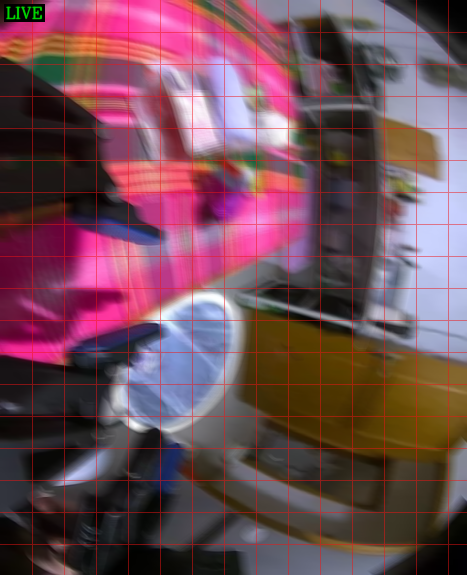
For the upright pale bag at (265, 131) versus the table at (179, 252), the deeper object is the table.
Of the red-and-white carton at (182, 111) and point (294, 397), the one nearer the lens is the red-and-white carton at (182, 111).
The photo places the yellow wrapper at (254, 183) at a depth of 22.8 cm.
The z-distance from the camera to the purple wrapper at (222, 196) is 18.3 cm.
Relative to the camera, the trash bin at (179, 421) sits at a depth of 32.6 cm.
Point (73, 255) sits 13.3 cm from the camera.
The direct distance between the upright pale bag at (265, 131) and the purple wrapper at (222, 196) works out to 7.3 cm.
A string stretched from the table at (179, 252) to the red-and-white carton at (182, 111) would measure 13.0 cm.
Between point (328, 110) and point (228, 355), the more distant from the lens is point (328, 110).
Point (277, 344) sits 127.5 cm from the camera.
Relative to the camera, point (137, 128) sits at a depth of 14.2 cm.
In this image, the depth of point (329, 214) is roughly 106.8 cm.
